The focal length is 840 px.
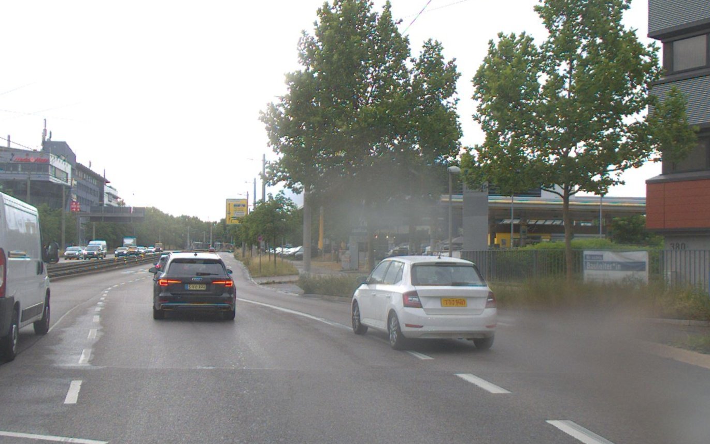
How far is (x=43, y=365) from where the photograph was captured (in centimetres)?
1085

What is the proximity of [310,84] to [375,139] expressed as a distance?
3860mm

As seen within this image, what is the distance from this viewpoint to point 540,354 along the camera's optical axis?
1291 cm

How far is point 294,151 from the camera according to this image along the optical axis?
30.7 meters

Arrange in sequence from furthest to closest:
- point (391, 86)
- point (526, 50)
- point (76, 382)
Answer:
point (391, 86) → point (526, 50) → point (76, 382)

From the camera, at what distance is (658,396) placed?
9300 mm

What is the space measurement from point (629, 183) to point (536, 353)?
34.0 feet

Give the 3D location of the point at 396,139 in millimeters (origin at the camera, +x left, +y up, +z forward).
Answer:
(-1483, 2801, 30018)

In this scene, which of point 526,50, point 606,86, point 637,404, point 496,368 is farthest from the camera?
point 526,50

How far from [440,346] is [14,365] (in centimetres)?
633

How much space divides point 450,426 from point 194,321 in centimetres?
1071

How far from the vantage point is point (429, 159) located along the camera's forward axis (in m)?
30.8

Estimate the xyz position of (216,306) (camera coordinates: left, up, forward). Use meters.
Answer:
(2.83, -1.65, 16.96)

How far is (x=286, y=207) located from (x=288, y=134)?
101 feet

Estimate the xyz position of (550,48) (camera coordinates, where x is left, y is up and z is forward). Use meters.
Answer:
(-5.07, 4.29, 22.17)

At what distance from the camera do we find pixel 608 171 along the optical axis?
2239 centimetres

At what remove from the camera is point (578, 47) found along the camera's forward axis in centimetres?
2253

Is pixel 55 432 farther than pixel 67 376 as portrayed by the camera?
No

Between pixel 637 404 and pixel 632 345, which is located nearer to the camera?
pixel 637 404

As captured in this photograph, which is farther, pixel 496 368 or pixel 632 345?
pixel 632 345

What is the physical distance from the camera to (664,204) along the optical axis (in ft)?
117

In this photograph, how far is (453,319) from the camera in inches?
493

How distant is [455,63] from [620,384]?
75.2 feet
